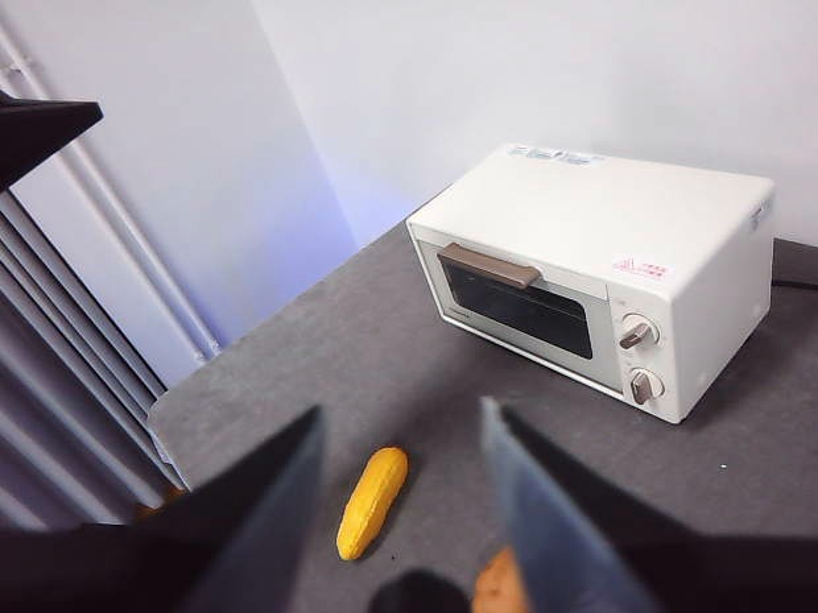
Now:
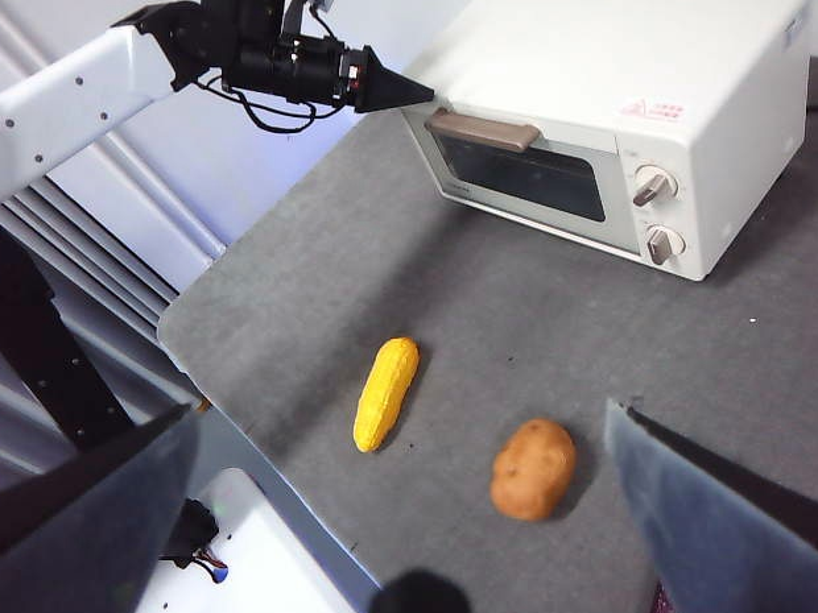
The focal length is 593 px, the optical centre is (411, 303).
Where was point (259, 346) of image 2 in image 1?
[249, 442]
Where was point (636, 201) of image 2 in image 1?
[622, 343]
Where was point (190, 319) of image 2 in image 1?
[183, 409]
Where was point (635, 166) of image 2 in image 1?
[622, 313]
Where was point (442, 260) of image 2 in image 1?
[437, 378]
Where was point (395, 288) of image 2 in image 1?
[390, 399]
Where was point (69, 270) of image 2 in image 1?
[61, 348]
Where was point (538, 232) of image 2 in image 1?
[530, 362]
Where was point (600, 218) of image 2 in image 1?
[588, 355]
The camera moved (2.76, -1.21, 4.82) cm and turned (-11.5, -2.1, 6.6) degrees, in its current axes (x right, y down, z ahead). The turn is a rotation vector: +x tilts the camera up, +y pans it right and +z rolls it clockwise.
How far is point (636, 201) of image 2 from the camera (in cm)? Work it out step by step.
Same point in image 1: (622, 343)
Lens distortion: small
Corrected for the turn = (622, 343) rotated by (11.5, 2.1, -6.6) degrees = (646, 197)
Disparity in x = 646 − 636 = 10 px
Pixels from centre = 646 − 411 = 235 px
Depth = (focal length × move right − pixels from centre × move ahead) / disparity = (593 × 2.76 − 235 × 4.82) / 10 = (1636.68 − 1132.7) / 10 = 503.98 / 10 = 50.4 cm
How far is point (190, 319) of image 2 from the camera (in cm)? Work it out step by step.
Same point in image 1: (183, 409)
Lens distortion: small
Corrected for the turn = (183, 409) rotated by (11.5, 2.1, -6.6) degrees = (218, 312)
Disparity in x = 218 − 190 = 28 px
Pixels from centre = 218 − 411 = -193 px
Depth = (focal length × move right − pixels from centre × move ahead) / disparity = (593 × 2.76 − (-193) × 4.82) / 28 = (1636.68 − (-930.26)) / 28 = 2566.94 / 28 = 91.7 cm
